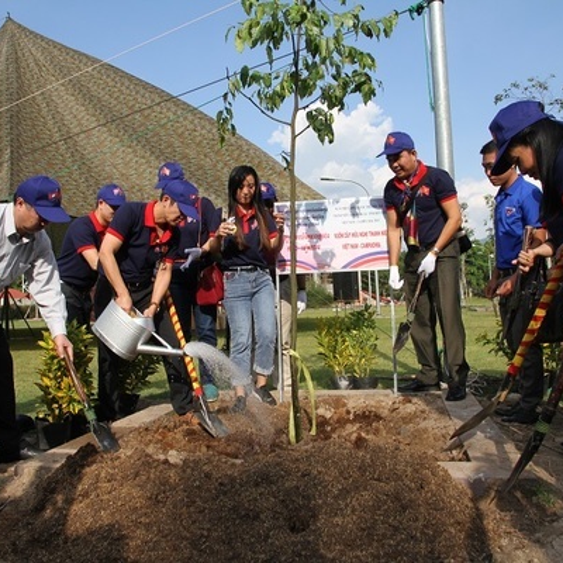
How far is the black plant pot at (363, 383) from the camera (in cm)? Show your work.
Endpoints: (351, 382), (378, 382)
Real size ≈ 25.0 cm
Size in pixels = 378 − 351 = 27 px
Focal length ≈ 680 px
Distance = focal length × real size / size in pixels = 680 × 25.0 / 27 = 629.6 cm
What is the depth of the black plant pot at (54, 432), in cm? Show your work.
Endpoints: (36, 434), (70, 434)
Real size ≈ 24.3 cm
Size in pixels = 70 − 36 = 34 px
Distance = focal length × real size / size in pixels = 680 × 24.3 / 34 = 486.0 cm
